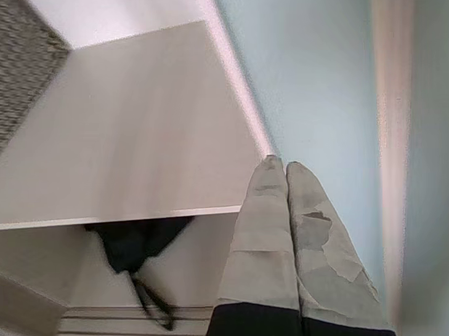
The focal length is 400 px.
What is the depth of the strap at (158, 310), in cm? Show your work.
Physical span ≈ 15.3 cm
Edges: (132, 285), (174, 325)
Span in the image = √((174 − 132)² + (325 − 285)²) = 58 px
Distance from the camera = focal length × physical span ÷ span in the image = 400 × 15.3 ÷ 58 = 105.5 cm
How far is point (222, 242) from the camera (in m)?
1.082
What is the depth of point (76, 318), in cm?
108.5
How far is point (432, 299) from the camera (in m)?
0.594
